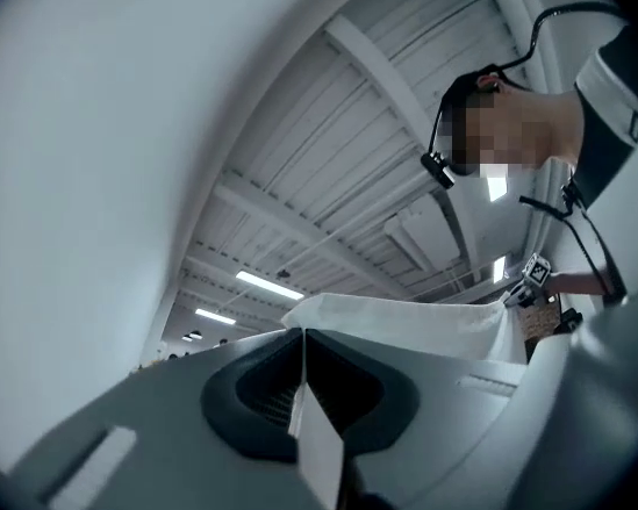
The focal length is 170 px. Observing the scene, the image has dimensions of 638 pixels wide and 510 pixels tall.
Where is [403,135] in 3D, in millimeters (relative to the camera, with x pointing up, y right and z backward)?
(1174, 871, -1460)

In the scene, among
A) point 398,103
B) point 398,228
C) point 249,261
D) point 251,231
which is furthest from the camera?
point 249,261

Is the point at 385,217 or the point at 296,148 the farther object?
the point at 385,217

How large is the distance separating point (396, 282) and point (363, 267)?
1.469 m

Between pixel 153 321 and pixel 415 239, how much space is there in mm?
4890

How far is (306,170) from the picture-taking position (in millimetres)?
1784

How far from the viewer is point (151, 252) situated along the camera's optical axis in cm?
102.6

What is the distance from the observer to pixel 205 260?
2.764 meters

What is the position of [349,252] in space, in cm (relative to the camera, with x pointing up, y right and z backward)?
(3.6, 49.2, -284.6)

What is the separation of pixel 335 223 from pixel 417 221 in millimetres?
1079

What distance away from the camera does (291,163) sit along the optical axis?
1.706 meters

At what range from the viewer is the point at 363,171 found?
1803mm

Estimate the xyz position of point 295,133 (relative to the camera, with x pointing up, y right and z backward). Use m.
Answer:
(1.170, -0.202, -1.449)

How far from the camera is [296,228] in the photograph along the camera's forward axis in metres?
2.140

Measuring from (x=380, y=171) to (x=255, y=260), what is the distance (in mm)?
2617

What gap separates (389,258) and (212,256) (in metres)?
3.311

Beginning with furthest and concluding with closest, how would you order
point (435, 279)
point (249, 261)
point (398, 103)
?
point (435, 279) > point (249, 261) > point (398, 103)

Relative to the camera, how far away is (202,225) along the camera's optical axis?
242.7 centimetres

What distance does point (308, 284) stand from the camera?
4014mm

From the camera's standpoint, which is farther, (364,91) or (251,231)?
(251,231)

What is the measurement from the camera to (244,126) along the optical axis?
1033 millimetres

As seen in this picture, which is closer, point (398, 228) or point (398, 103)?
point (398, 103)

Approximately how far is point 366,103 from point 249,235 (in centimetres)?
232.7
